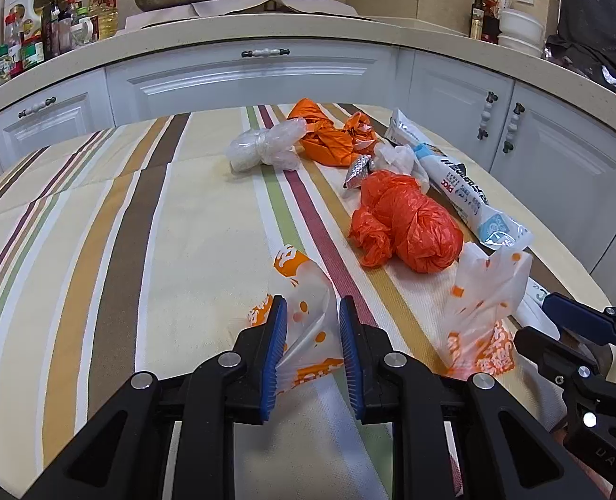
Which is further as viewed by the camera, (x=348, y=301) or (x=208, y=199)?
(x=208, y=199)

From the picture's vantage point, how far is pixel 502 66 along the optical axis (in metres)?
0.403

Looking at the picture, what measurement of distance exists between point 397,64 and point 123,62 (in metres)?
0.739

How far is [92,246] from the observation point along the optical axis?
6.93 inches

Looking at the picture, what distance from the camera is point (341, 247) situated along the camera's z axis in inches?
7.32

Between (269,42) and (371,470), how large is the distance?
0.745 meters

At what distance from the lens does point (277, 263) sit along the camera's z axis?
124 millimetres

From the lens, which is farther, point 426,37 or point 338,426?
point 426,37

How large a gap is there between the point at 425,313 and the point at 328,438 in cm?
8.4

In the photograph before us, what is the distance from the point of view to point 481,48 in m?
0.427

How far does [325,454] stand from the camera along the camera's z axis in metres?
0.095

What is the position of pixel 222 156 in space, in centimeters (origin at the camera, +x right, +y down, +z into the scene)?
(-8.9, -9.6, 28.1)

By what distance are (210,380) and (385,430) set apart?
0.253 ft

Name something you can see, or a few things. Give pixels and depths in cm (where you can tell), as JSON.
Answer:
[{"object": "clear crumpled bag", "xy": [262, 149]}, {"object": "striped table", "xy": [78, 222], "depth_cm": 19.6}, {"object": "orange bag", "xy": [332, 137], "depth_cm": 25.2}]

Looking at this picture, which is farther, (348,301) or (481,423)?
(348,301)

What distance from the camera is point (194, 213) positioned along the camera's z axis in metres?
0.208

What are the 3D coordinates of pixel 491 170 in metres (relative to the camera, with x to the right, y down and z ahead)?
(0.424, -0.178, 0.558)

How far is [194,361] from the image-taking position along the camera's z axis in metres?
0.123
